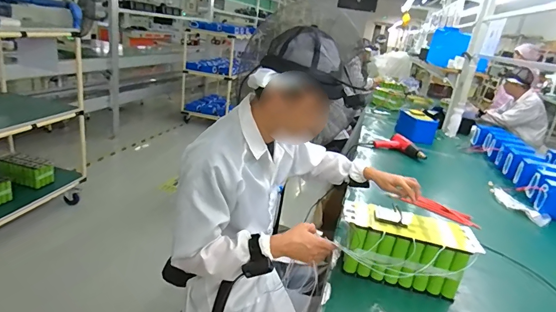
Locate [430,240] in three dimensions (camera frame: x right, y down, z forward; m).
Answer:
(0.357, 0.197, 0.848)

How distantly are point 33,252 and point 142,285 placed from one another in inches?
22.47

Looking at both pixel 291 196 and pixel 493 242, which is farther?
pixel 291 196

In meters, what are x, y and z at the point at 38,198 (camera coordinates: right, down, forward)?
(-1.253, 0.223, 1.891)

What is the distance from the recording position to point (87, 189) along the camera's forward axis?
7.126ft

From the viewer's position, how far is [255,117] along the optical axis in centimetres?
89.7

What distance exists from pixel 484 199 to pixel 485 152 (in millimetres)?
637

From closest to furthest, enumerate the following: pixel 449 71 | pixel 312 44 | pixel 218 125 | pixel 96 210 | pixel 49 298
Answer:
pixel 312 44
pixel 218 125
pixel 49 298
pixel 96 210
pixel 449 71

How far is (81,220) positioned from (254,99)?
1.603 metres

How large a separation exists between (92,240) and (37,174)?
46.1 cm

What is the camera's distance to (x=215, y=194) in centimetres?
83.1

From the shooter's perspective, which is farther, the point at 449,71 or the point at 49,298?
the point at 449,71

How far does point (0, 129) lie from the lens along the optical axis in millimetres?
1614

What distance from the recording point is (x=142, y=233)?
80.43 inches

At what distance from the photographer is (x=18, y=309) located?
1587mm

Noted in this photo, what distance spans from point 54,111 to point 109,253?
2.931ft

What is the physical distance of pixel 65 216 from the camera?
2037 millimetres

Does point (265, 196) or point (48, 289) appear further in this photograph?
point (48, 289)

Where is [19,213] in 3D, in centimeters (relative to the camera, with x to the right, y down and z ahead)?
(-126.9, 28.0, 177.4)

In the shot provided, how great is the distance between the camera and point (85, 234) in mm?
1972

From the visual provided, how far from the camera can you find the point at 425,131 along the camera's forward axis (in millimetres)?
2122

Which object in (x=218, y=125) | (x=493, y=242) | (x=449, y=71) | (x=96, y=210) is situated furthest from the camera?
(x=449, y=71)

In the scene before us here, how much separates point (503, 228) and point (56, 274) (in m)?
1.962
